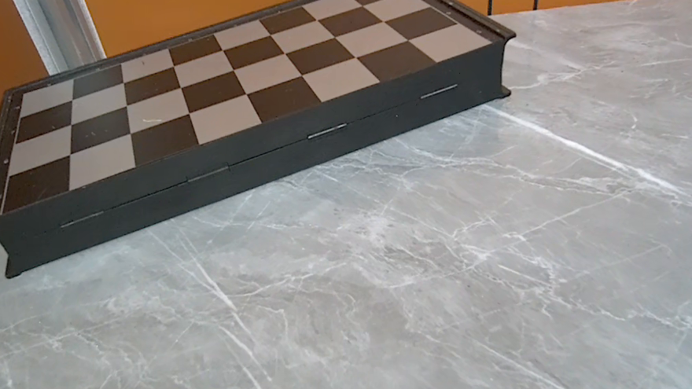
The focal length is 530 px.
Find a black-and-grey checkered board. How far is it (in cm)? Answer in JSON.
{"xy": [177, 98], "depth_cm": 32.7}
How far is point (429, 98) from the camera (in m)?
0.311
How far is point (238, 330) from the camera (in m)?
0.235
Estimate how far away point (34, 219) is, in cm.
27.4
